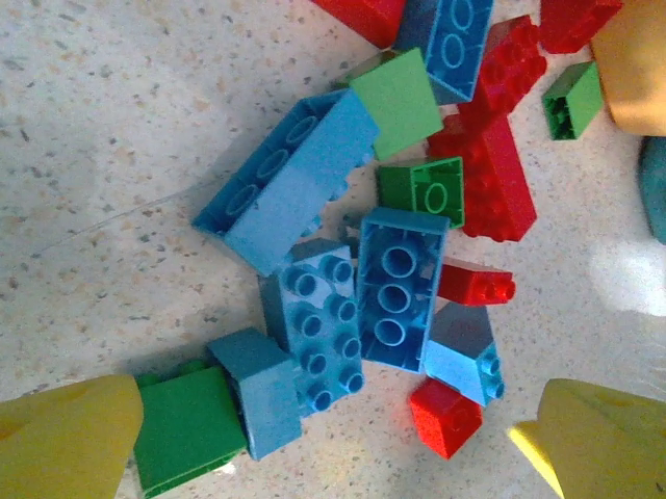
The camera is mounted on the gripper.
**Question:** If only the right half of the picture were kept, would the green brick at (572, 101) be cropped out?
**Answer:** no

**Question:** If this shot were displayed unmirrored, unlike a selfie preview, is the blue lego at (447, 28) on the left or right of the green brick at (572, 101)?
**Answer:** left

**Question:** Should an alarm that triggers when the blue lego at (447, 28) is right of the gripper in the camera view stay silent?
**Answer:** no

